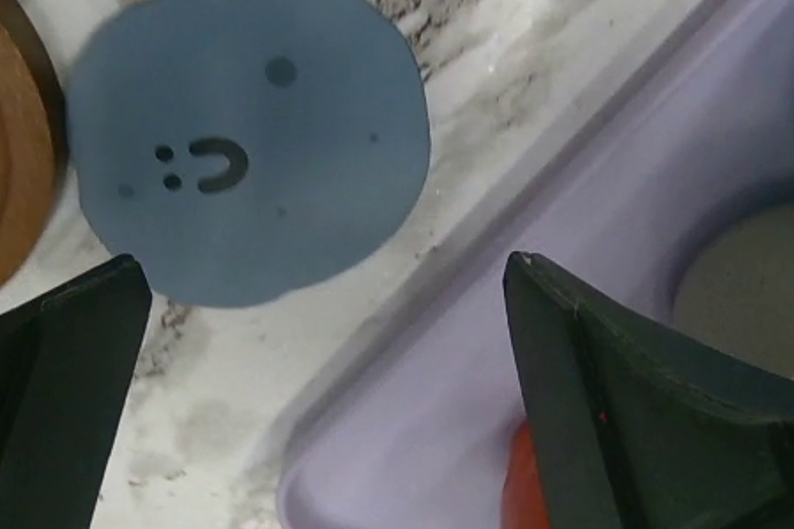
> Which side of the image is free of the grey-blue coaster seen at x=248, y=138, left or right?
right
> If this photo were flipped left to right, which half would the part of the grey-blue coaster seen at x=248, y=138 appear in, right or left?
right
